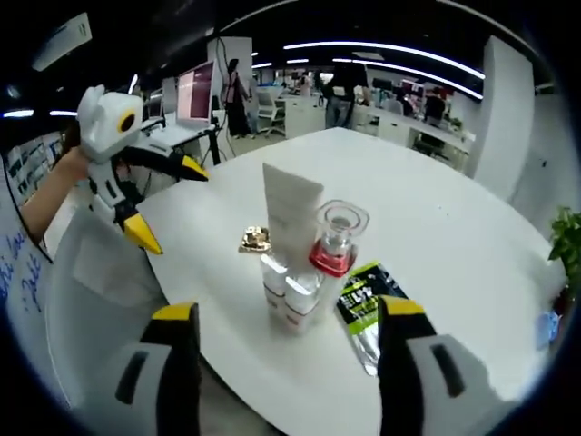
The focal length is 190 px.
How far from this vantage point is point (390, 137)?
6.219ft

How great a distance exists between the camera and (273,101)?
2.762 meters

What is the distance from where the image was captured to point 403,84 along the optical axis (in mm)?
2895

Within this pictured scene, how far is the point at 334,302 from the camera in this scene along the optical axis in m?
0.189

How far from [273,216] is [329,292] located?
3.44 inches

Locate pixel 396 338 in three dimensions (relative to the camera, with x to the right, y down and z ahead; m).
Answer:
(0.049, 0.055, 0.063)

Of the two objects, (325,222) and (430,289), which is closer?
(325,222)

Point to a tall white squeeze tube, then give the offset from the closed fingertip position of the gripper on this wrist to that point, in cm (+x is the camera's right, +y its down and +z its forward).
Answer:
(289, 213), offset (-1.1, -5.9, 3.3)

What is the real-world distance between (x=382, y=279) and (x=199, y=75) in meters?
0.803

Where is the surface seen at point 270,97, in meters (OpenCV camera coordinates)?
(-0.313, -2.007, 2.740)

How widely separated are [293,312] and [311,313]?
22mm

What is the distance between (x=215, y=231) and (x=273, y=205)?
0.774ft

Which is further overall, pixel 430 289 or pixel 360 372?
pixel 430 289

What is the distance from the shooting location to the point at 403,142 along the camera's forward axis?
182.0 cm

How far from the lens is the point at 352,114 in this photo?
2055 millimetres

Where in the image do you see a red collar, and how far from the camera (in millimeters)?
(333, 261), 147 millimeters

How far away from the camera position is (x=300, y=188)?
0.143m

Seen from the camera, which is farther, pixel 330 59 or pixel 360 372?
pixel 330 59

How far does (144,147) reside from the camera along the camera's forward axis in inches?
7.13
